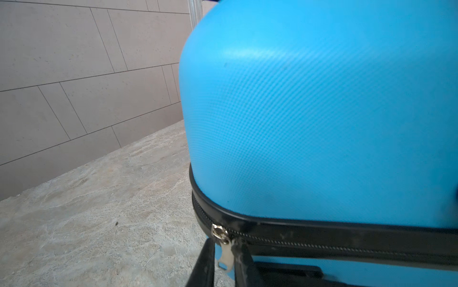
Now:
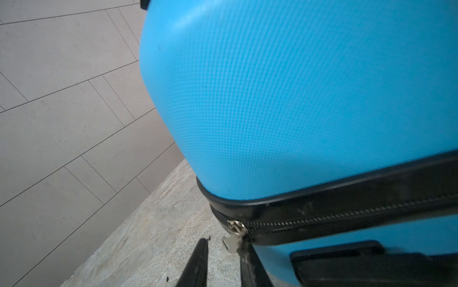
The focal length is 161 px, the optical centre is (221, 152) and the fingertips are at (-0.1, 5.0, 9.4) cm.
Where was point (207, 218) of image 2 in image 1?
[168, 187]
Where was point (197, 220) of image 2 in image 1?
[158, 186]
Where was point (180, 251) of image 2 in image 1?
[135, 205]
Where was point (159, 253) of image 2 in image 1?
[115, 201]
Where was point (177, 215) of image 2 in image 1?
[141, 176]
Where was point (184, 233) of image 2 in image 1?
[143, 193]
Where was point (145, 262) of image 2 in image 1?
[100, 205]
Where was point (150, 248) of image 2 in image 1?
[107, 195]
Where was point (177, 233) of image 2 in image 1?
[136, 190]
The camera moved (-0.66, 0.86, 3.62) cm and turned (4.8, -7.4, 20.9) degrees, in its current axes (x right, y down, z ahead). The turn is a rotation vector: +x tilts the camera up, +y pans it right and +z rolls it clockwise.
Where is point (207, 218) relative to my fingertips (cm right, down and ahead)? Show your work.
Same point in image 1: (168, 187)
Lens distortion: small
Corrected for the turn = (168, 187) rotated by (-4.8, 7.4, -20.9) degrees = (207, 213)
Parallax in y = 213 - 218 = -5 px, too small to triangulate
Depth by eye ~ 27.3 cm
Right of the camera ~ -2.2 cm
Down from the camera ~ 10.3 cm
From the fingertips = (right, down, depth) - fingertips = (-2.2, 10.3, 27.3) - (-0.1, 5.0, 9.4) = (-2.1, 5.3, 17.9) cm
Would closing now pinch that exact spot? no
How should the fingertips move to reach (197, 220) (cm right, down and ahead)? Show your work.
Same point in image 1: (158, 186)
Lens distortion: small
Corrected for the turn = (158, 186) rotated by (-4.8, 7.4, -20.9) degrees = (197, 215)
Parallax in y = 215 - 220 = -5 px, too small to triangulate
Depth by eye ~ 28.2 cm
Right of the camera ~ -4.1 cm
Down from the camera ~ 11.0 cm
From the fingertips = (right, down, depth) - fingertips = (-4.1, 11.0, 28.2) - (-0.1, 5.0, 9.4) = (-4.0, 6.0, 18.8) cm
Would closing now pinch that exact spot? no
